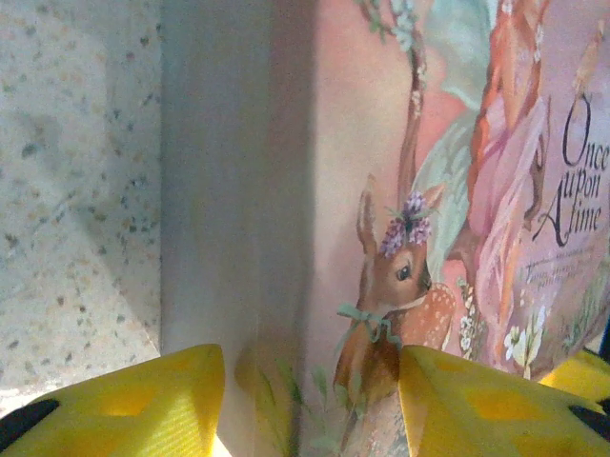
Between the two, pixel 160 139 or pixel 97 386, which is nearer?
pixel 97 386

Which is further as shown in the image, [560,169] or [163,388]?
[560,169]

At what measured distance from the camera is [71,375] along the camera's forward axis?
0.124 meters

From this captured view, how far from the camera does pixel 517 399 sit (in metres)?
0.067

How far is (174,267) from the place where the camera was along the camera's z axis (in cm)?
12.0

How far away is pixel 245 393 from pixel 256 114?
6.1 cm

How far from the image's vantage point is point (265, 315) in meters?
0.075

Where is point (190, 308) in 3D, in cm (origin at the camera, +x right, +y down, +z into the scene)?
(-3.4, 2.4, 10.9)

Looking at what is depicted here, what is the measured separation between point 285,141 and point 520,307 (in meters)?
0.116

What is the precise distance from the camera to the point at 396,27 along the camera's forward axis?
6.8 centimetres

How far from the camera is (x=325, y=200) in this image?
2.56 inches

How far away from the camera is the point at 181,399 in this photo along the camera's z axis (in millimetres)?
66

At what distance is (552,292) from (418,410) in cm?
10.9

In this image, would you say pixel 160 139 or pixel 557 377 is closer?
pixel 160 139

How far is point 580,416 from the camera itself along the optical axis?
5.9cm

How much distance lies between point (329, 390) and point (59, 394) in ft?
0.162

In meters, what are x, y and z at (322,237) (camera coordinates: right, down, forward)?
(0.003, 0.002, 0.066)
